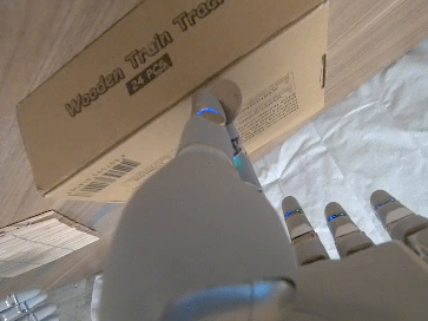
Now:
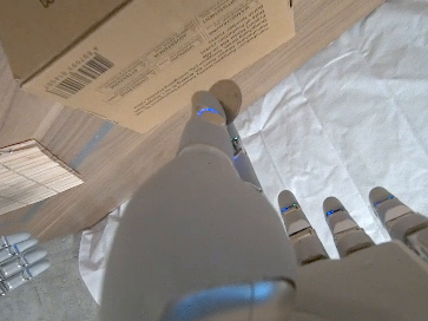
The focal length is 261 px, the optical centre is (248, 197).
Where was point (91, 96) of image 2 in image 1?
[115, 190]
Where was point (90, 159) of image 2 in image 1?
[107, 217]
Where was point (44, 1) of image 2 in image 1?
[70, 110]
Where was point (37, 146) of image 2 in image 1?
[55, 217]
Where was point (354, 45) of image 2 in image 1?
[375, 95]
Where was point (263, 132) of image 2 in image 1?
[281, 181]
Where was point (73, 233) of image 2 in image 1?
[86, 277]
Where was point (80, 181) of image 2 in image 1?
[96, 238]
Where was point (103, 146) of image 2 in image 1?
[120, 206]
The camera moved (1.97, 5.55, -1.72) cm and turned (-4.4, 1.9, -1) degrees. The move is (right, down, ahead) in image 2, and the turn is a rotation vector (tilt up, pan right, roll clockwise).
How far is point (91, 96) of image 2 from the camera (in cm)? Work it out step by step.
Match in image 1: (115, 190)
Lens distortion: small, but non-square pixels can throw off triangulation
Depth: about 22.2 cm
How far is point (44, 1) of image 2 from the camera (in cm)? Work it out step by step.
Match in image 1: (70, 110)
Lens distortion: small, but non-square pixels can throw off triangulation
Depth: about 17.4 cm
